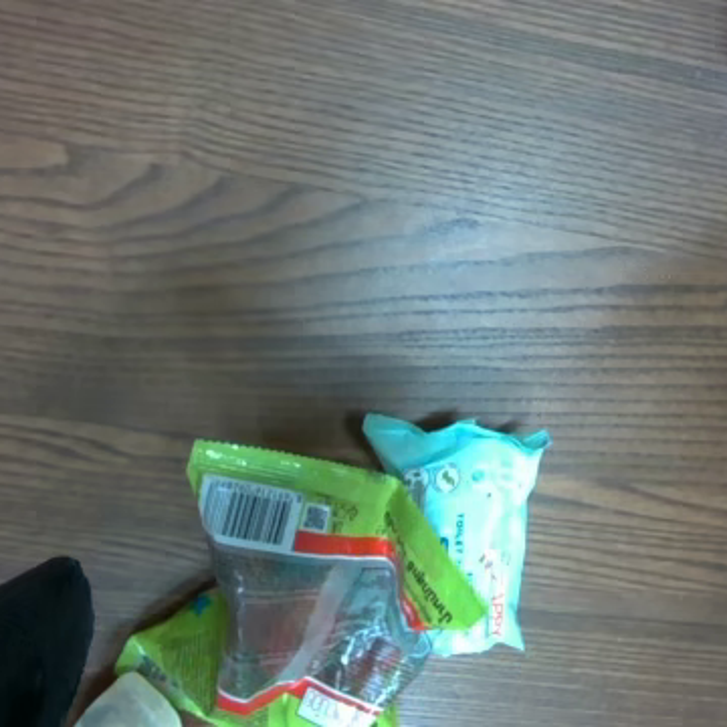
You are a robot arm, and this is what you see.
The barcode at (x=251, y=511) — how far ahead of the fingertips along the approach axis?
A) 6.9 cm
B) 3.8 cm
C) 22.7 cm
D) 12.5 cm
D
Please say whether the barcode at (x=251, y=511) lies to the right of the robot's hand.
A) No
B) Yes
A
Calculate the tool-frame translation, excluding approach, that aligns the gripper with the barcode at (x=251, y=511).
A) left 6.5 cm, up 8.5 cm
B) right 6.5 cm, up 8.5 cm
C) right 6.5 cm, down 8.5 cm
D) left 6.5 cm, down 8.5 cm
D
